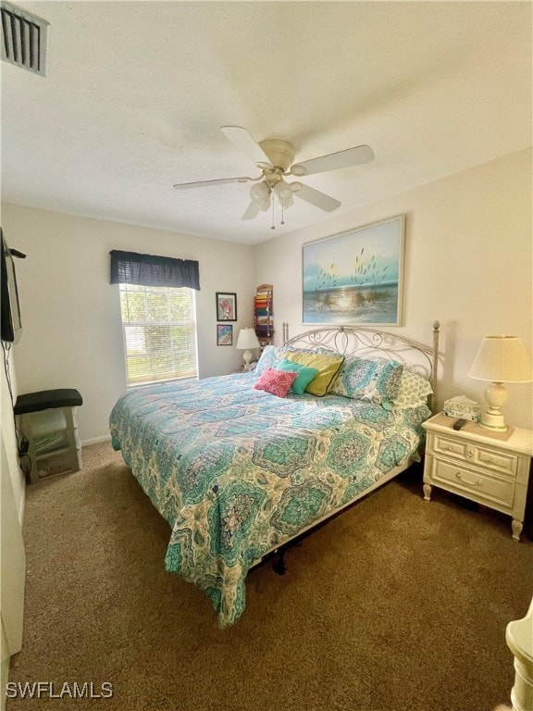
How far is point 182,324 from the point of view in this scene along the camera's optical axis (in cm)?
386

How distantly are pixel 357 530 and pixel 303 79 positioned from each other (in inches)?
102

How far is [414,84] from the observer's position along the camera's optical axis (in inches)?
53.4

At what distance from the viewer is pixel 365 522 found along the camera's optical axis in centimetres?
196

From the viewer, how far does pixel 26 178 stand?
222 centimetres

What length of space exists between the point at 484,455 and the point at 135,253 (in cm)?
384

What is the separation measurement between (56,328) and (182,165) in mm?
2163

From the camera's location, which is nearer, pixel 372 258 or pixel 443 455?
pixel 443 455

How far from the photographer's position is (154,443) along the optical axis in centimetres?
176

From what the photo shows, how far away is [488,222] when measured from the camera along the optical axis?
82.7 inches

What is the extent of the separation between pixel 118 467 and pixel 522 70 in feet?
12.7

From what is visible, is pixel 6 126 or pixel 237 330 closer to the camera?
pixel 6 126

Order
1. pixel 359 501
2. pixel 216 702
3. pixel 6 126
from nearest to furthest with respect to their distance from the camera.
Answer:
pixel 216 702, pixel 6 126, pixel 359 501

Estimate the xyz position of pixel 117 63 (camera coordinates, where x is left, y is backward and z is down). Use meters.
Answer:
(0.67, -1.25, -1.30)

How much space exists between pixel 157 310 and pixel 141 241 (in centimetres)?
85

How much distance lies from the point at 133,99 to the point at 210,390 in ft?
6.87

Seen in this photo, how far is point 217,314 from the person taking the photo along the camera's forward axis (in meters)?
4.12

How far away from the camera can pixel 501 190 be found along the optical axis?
202cm

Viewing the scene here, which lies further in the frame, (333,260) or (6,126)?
(333,260)

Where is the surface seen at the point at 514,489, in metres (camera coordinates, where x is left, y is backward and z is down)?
(-1.56, -1.76, 0.84)

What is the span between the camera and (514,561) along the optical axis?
1622 mm

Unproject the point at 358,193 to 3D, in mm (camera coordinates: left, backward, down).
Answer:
(-854, -2592, -1497)

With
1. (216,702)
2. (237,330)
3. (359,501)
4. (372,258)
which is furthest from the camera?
(237,330)
